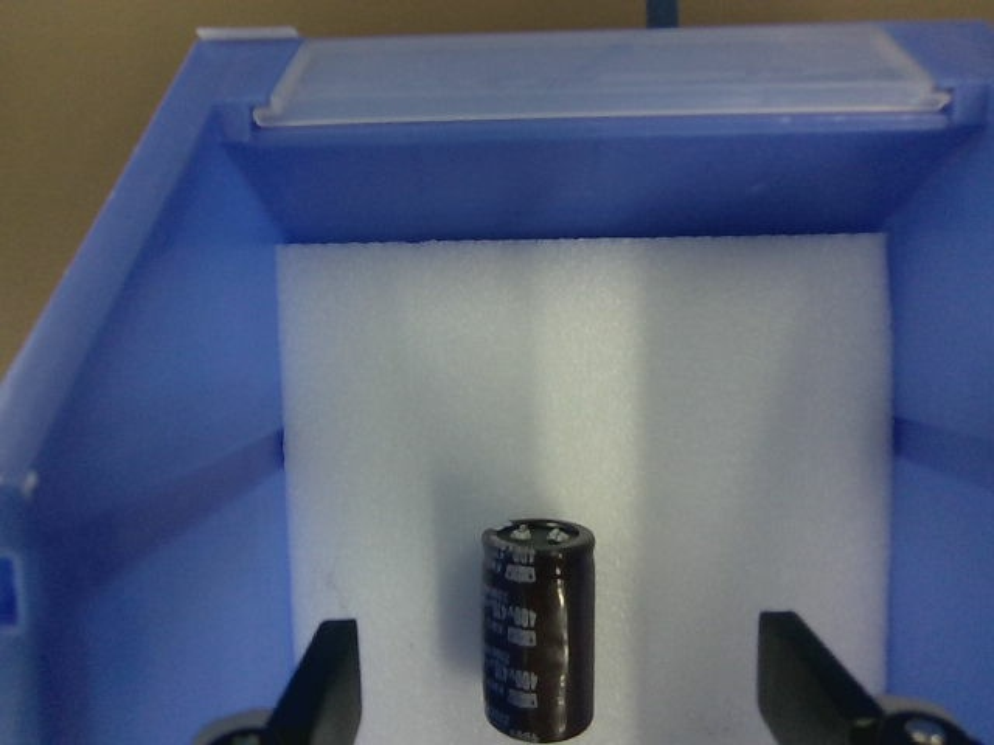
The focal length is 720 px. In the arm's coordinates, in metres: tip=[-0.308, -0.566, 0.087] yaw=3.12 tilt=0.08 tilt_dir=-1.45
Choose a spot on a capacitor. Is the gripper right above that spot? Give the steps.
Capacitor: at (536, 559)
Where the gripper would land: (547, 586)
Error right in the picture ≈ -0.002 m
Error up in the picture ≈ 0.008 m
Picture right, in the arm's axes = (cos(yaw), sin(yaw)) = (cos(3.12), sin(3.12)) = (-1.000, 0.022)
Picture up, in the arm's axes = (-sin(yaw), cos(yaw)) = (-0.022, -1.000)
Move = error right * picture right + error up * picture up = -0.002 * (-1.000, 0.022) + 0.008 * (-0.022, -1.000) = (0.002, -0.008) m
Target = tip + move = (-0.308, -0.566) + (0.002, -0.008) = (-0.306, -0.574) m
Length of the move = sqrt(0.002^2 + (-0.008)^2) = 0.008 m
Lined up (within 0.02 m)? 0.008 < 0.02, so yes
